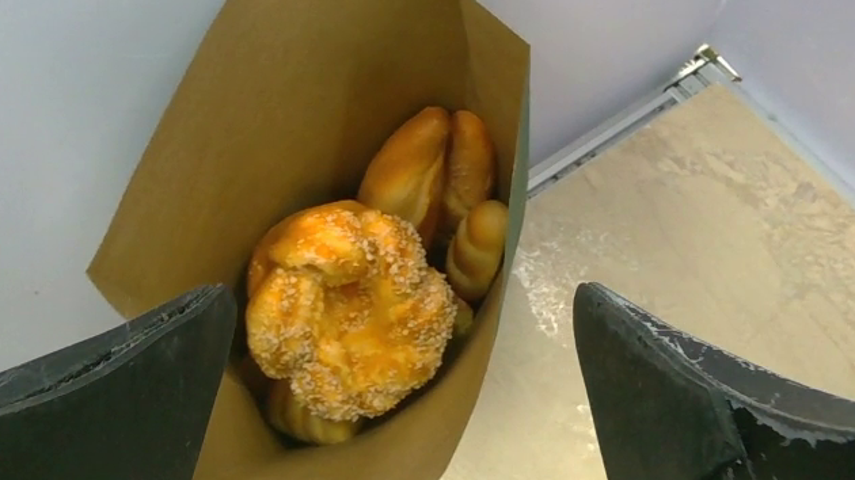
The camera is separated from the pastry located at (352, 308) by 34.9 centimeters.
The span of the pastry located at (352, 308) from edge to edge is 10.6 centimeters.
